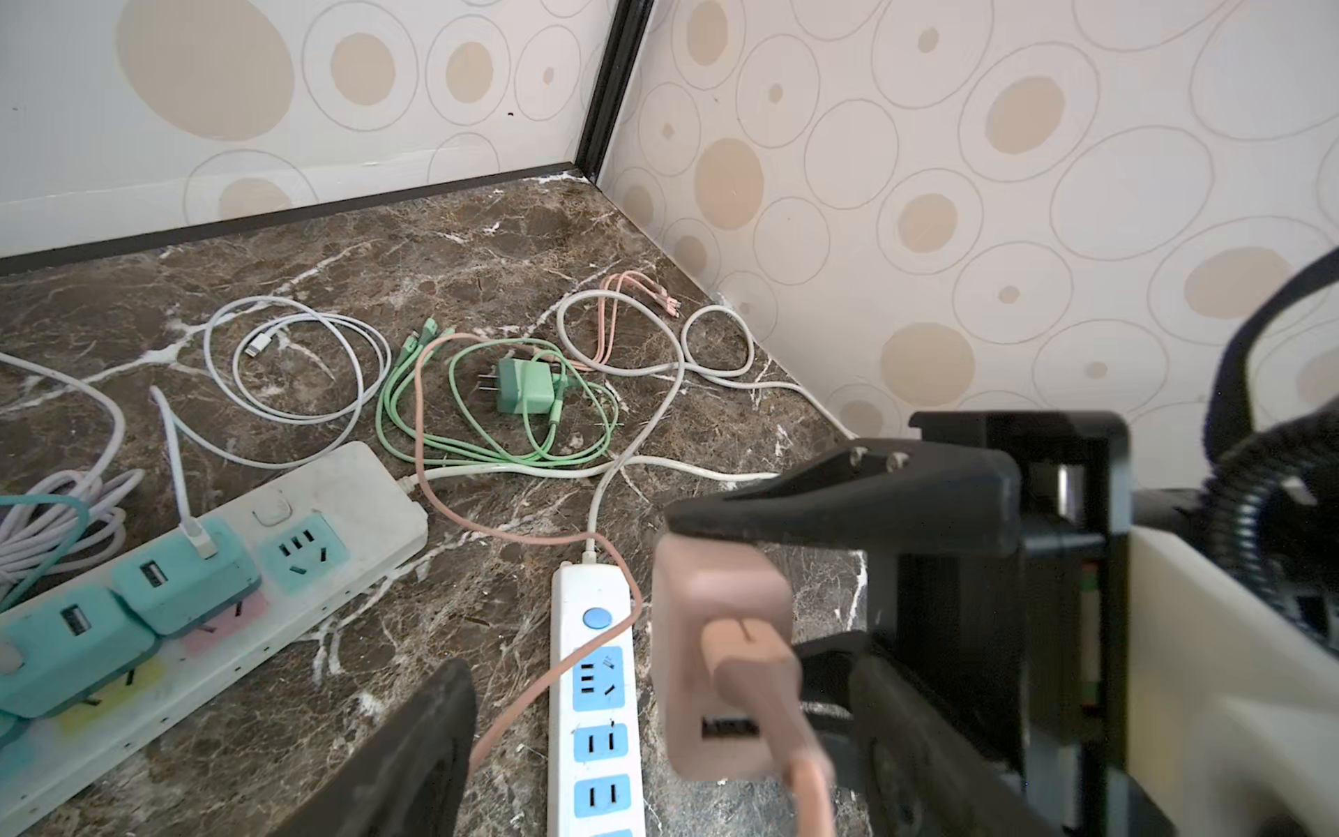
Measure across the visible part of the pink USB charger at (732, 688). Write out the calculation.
Actual span ~ 3.1 cm
Opposite edges: (657, 706), (801, 672)
Apparent span = sqrt((801 - 657)**2 + (706 - 672)**2) = 148 px
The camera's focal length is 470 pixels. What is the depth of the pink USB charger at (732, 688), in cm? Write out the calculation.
Depth = focal length * actual span / apparent span = 470 * 3.1 / 148 = 9.8 cm
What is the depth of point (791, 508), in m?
0.114
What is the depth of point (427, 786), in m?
0.076
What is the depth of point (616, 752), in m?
0.280
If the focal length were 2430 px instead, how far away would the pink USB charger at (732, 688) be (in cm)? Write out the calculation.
Depth = focal length * actual span / apparent span = 2430 * 3.1 / 148 = 50.9 cm
